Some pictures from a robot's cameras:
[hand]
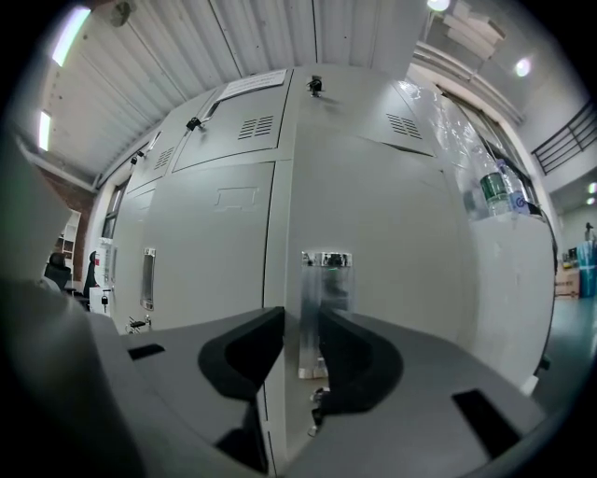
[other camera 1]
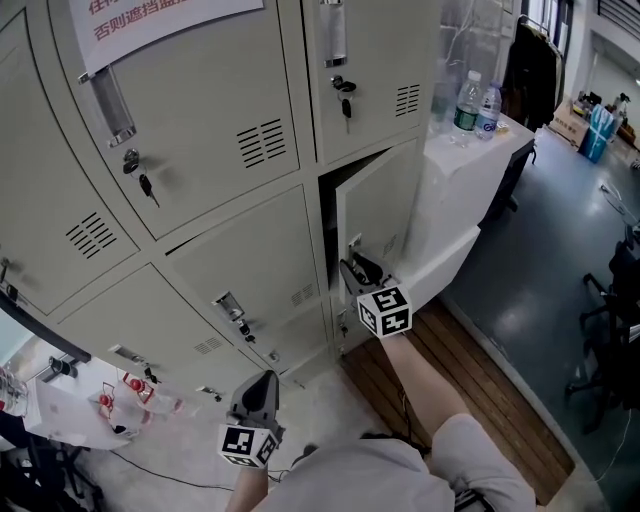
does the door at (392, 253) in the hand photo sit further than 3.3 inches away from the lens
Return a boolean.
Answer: true
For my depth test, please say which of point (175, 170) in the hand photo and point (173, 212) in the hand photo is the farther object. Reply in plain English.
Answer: Between point (173, 212) in the hand photo and point (175, 170) in the hand photo, the one that lies farther from the camera is point (175, 170) in the hand photo.
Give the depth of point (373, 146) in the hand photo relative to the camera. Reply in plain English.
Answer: The range from the camera to point (373, 146) in the hand photo is 7 inches.
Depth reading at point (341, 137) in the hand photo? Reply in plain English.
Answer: Point (341, 137) in the hand photo has a depth from the camera of 8 inches.
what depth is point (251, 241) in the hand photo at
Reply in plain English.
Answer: The depth at point (251, 241) in the hand photo is 7 inches.
